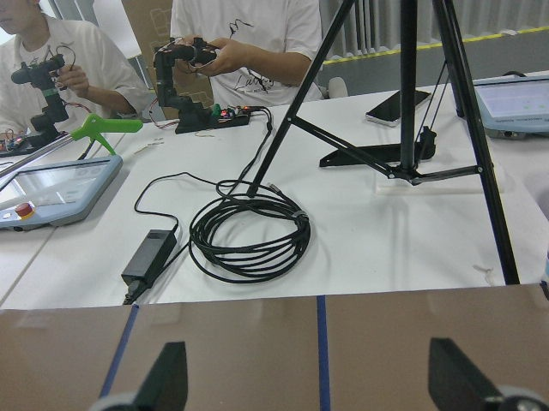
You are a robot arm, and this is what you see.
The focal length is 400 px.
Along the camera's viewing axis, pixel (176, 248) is 27.4 inches out.
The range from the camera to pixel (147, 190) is 34.1 inches.
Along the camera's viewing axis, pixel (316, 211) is 28.0 inches out.
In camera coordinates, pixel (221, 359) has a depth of 17.1 inches.
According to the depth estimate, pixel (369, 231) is 25.6 inches from the camera.
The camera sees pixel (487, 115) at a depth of 30.9 inches.
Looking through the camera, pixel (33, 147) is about 44.3 inches away.
